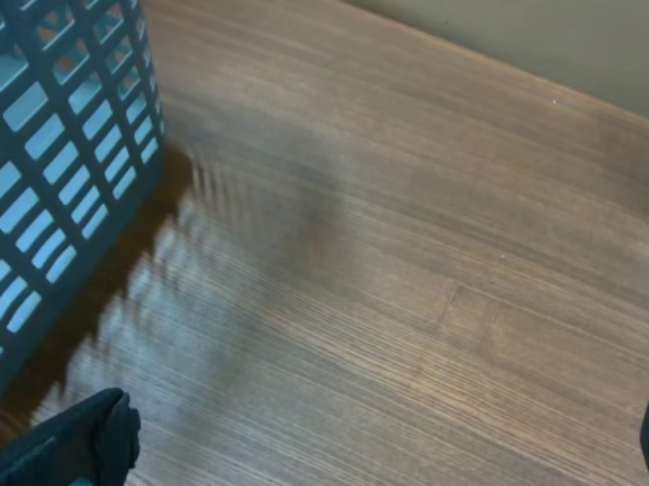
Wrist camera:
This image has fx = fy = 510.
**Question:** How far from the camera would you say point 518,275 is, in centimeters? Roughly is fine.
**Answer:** 40 centimeters.

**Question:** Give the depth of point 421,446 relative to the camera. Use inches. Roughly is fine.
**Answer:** 13 inches.

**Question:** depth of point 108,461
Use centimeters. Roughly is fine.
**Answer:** 9 centimeters.

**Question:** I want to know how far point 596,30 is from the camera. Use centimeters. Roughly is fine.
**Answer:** 47 centimeters.

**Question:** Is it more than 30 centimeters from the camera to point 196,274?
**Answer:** Yes.

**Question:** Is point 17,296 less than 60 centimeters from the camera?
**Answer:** Yes.

